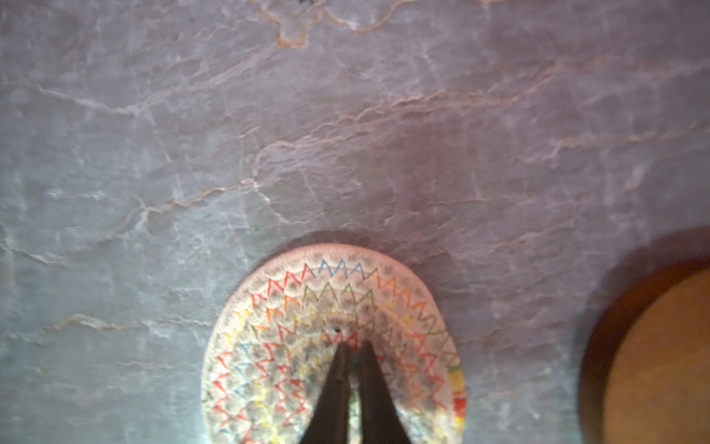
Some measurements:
displacement to the woven coaster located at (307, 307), fingertip origin, gripper axes 1.6 centimeters left, then 1.2 centimeters up, then 1.2 centimeters forward
